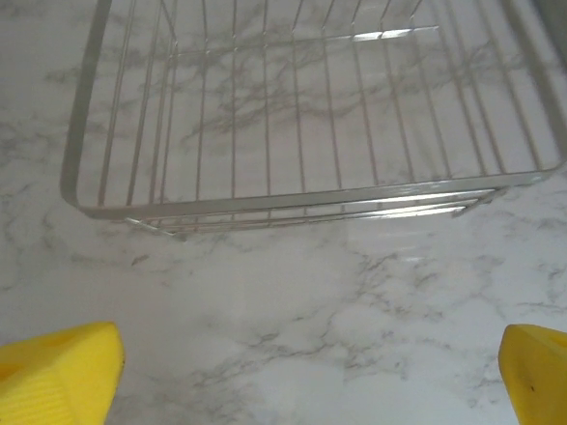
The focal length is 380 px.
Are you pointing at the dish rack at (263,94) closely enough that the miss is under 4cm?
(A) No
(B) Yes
(A)
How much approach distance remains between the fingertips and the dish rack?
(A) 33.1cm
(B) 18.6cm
(A)
